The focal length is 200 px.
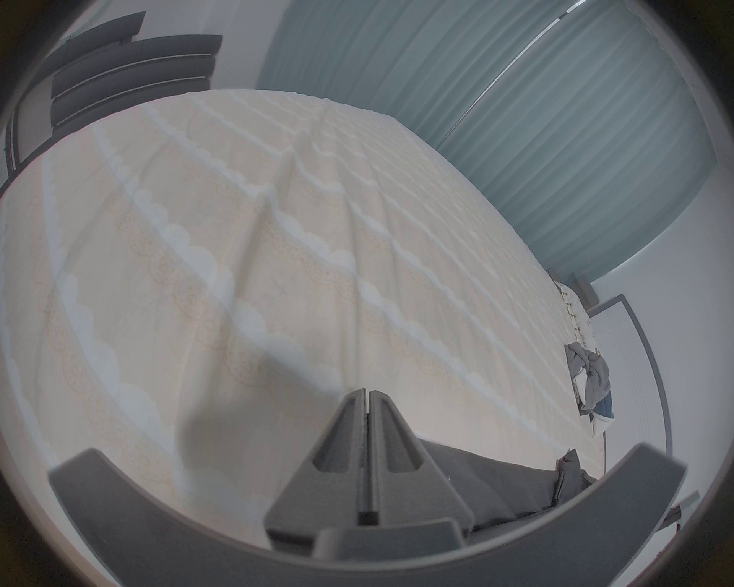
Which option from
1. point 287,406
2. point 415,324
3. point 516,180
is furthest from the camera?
point 516,180

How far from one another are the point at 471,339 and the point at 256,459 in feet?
0.68

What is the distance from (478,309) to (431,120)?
1419 mm

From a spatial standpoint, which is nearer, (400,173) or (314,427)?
(314,427)

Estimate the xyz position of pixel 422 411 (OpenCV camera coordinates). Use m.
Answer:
(0.041, 0.083, 0.125)

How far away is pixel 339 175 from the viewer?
8.58 inches

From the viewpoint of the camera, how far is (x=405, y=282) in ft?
0.59

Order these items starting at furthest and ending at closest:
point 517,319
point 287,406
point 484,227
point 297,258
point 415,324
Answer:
point 484,227, point 517,319, point 415,324, point 297,258, point 287,406

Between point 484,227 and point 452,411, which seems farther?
point 484,227

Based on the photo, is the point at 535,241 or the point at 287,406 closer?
the point at 287,406

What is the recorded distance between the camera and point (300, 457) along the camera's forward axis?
3.09 inches

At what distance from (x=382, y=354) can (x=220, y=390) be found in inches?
3.87

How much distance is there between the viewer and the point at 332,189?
194 millimetres

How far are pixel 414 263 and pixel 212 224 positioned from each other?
0.593ft

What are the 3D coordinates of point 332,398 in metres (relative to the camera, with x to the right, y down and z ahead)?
(-0.018, 0.058, 0.102)

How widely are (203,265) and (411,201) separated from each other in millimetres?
283

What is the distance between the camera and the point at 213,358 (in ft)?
0.26

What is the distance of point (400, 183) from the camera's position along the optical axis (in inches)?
11.90

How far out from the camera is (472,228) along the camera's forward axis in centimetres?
39.2

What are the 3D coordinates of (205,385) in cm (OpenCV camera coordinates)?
(-7.5, 4.3, 7.2)

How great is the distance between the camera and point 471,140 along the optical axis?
0.99 metres

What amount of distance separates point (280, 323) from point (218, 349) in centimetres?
3.6

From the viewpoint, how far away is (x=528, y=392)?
8.30 inches
